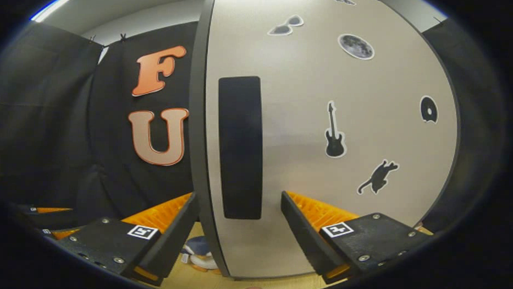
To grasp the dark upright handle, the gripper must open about 3.4 centimetres.
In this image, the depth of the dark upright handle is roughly 13.7 centimetres.
